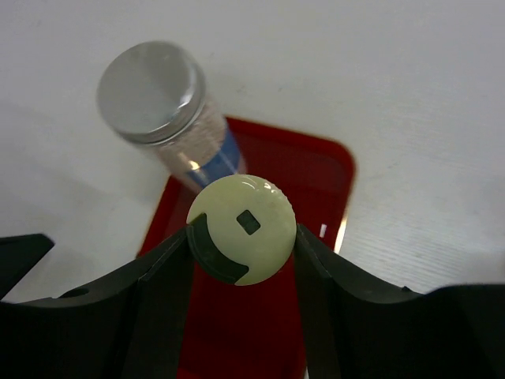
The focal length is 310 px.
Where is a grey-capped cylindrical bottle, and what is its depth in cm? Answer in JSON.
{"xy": [155, 102], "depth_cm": 16.0}
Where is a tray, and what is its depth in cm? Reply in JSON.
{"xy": [242, 331], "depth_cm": 26.5}
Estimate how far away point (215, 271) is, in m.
0.129
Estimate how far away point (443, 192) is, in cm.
27.5
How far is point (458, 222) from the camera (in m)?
0.267
